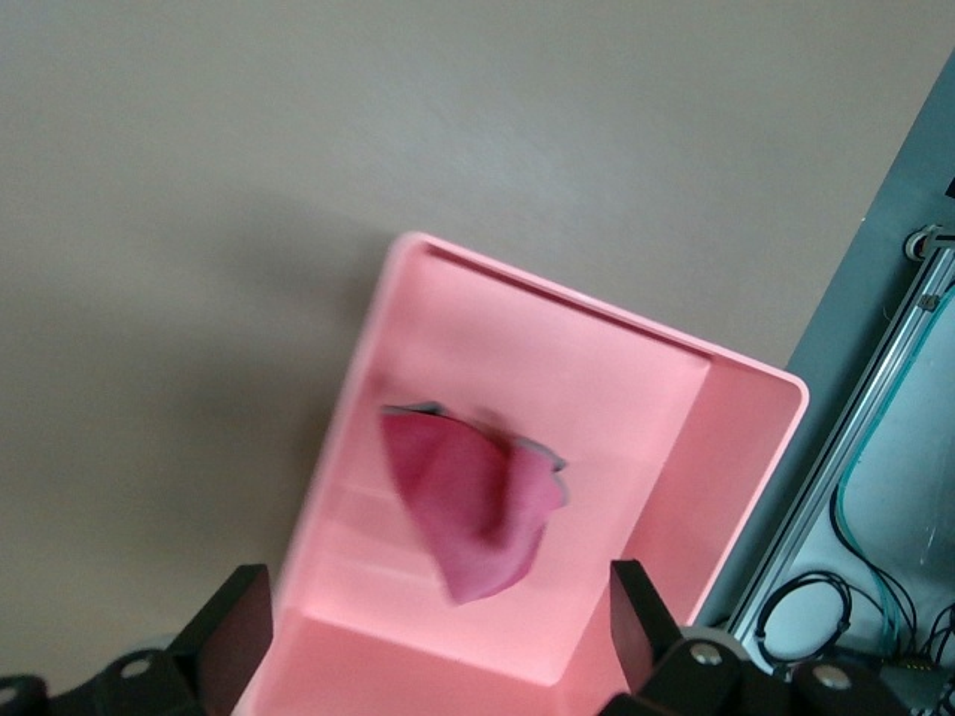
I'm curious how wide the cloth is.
approx. 10.6 cm

